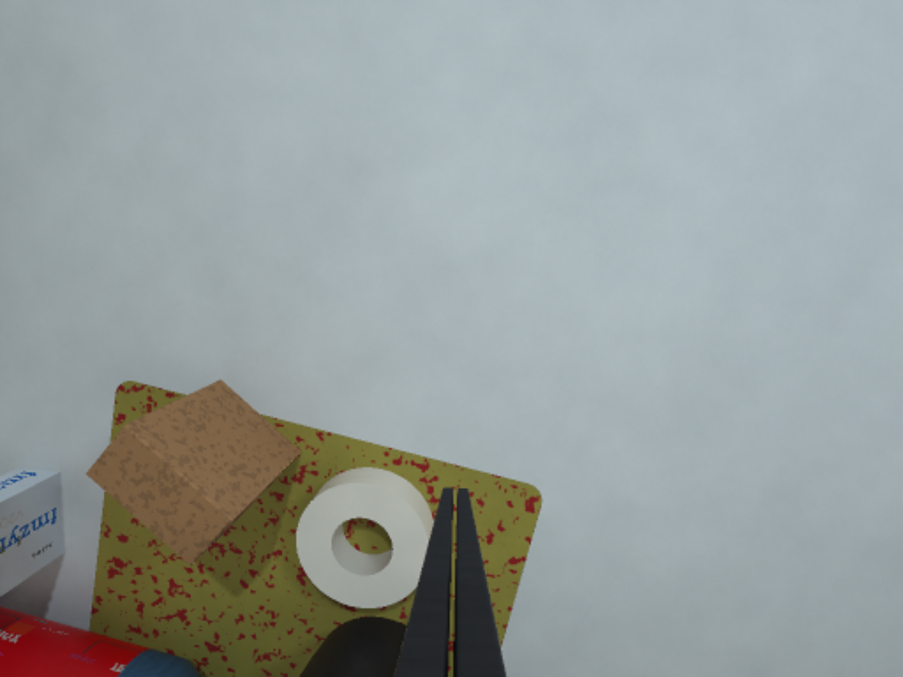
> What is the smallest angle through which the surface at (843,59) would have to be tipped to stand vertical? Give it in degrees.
Approximately 90°
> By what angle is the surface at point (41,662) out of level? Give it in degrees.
Approximately 74°
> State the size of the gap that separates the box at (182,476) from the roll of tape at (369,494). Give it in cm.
Approximately 2.1 centimeters
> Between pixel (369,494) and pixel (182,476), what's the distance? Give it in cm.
Approximately 8.8 centimeters
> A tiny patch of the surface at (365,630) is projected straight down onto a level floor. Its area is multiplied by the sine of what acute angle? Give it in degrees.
Approximately 8°
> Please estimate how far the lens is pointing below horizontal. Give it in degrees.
Approximately 79°
